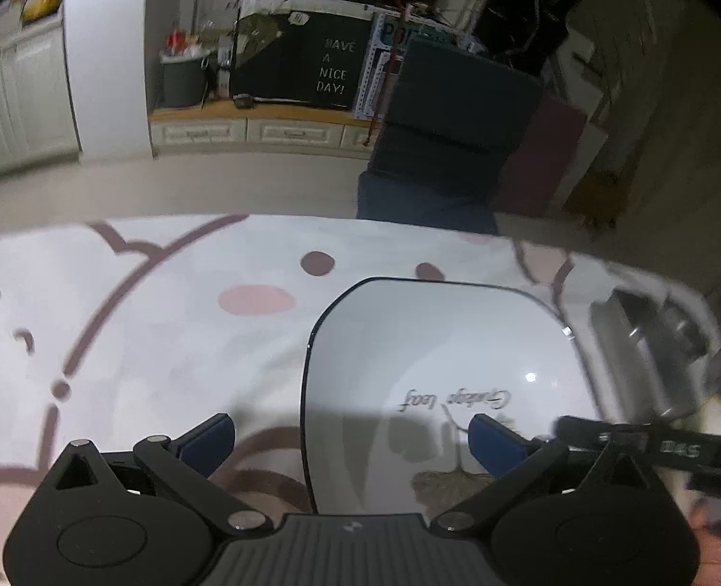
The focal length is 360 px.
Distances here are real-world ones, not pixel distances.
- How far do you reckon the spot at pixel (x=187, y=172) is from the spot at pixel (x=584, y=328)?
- 175.4 cm
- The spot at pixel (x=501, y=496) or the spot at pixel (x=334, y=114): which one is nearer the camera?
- The spot at pixel (x=501, y=496)
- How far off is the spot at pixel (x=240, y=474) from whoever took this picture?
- 16.4 cm
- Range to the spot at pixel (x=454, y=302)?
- 20.5 cm
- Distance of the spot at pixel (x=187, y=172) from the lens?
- 154.1 cm
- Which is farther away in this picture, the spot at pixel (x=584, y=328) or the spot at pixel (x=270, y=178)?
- The spot at pixel (x=270, y=178)
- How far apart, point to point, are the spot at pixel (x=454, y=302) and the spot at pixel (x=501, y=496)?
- 14.6 cm
